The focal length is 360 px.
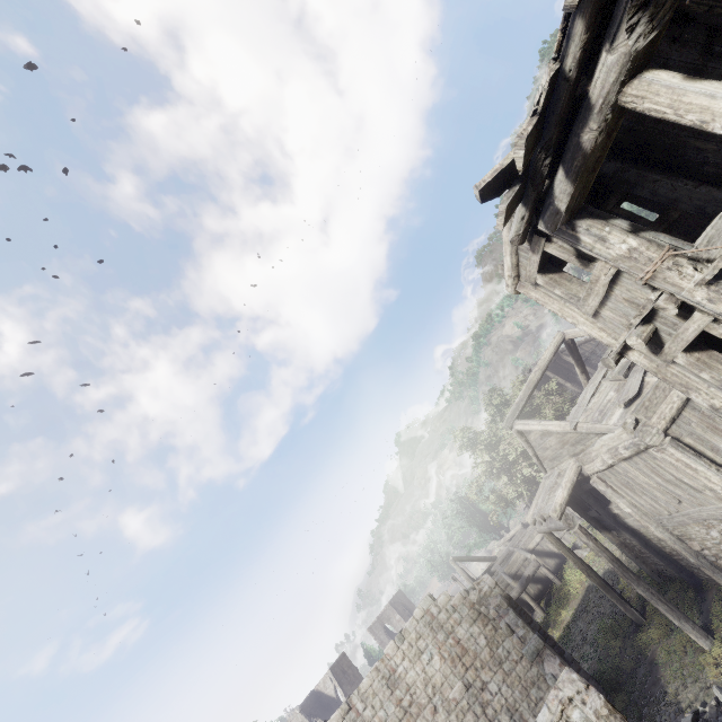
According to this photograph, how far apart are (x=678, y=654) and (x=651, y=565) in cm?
414

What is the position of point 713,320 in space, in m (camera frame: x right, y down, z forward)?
(5.51, -0.63, 5.64)

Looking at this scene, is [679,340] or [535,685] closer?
[679,340]

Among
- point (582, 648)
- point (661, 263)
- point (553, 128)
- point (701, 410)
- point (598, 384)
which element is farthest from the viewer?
point (582, 648)

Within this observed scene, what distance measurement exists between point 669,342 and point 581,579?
23.6 meters

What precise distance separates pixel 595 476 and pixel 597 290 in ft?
33.0

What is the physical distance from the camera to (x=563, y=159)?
5.33 m

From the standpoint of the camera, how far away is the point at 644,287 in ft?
20.1

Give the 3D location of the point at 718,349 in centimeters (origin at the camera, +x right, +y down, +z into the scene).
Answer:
(689, -23, 697)

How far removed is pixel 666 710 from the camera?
11.4 meters

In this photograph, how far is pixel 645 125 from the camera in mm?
6176

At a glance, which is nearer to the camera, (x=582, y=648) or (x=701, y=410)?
(x=701, y=410)

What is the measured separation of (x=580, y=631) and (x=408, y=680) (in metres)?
10.9

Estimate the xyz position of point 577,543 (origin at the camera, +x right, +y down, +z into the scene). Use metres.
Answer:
(15.77, 13.30, 26.34)

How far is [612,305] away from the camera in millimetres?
6863

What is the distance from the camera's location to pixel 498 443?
25500 mm

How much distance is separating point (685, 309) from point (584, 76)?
12.9 ft

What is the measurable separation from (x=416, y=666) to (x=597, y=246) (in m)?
18.2

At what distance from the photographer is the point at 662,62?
547 cm

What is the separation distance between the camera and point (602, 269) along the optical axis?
6.37 meters

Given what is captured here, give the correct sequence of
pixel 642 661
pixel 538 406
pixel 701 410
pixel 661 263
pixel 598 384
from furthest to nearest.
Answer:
pixel 538 406 → pixel 642 661 → pixel 598 384 → pixel 701 410 → pixel 661 263

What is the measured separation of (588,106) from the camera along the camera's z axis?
458cm

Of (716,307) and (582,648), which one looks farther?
(582,648)
